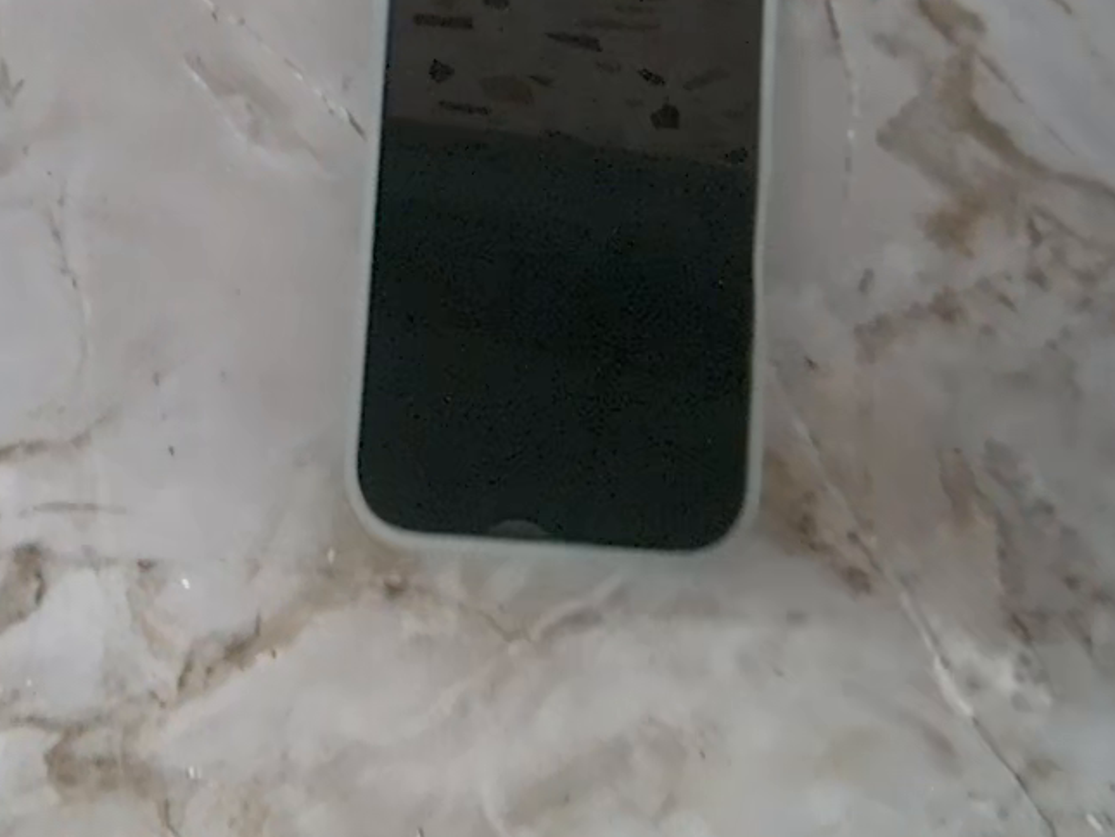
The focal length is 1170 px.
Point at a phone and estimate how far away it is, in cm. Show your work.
Pixel: (559, 315)
Opposite edges: (378, 124), (767, 144)
Size in the image = √((767 - 378)² + (144 - 124)²) = 390 px
Actual size ≈ 7.2 cm
Depth = focal length · actual size / size in the image = 1170 · 7.2 / 390 = 21.6 cm
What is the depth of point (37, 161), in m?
0.233
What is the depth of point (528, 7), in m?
0.221
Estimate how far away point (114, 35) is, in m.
0.236
